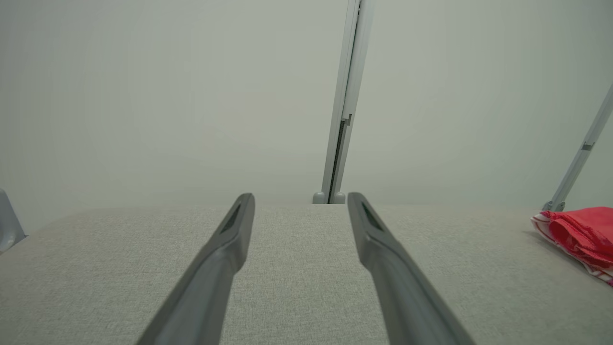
What's the distance from my viewpoint to pixel (x=496, y=174), in inches? Tell me briefly.
=> The distance between the lens and pixel (x=496, y=174) is 34.8 in.
Estimate how far from the lens pixel (x=326, y=13) is. In inches, please. Tell me briefly.
=> Looking through the camera, pixel (x=326, y=13) is about 23.1 in away.
Depth order question: does pixel (x=334, y=248) come after pixel (x=225, y=188) going away from the camera?
=> No.
How far are pixel (x=457, y=166) and pixel (x=284, y=149) from each other, in inches? Tell me briefly.
=> Measured point to point, pixel (x=457, y=166) and pixel (x=284, y=149) are 24.6 in apart.
depth from camera for pixel (x=284, y=149)
In inches, please. Tell me briefly.
=> The z-distance from the camera to pixel (x=284, y=149) is 28.0 in.
Checking: how far is pixel (x=482, y=102) from pixel (x=334, y=248), in inches? Tell me briefly.
=> The 3D distance between pixel (x=482, y=102) and pixel (x=334, y=248) comes to 30.7 in.
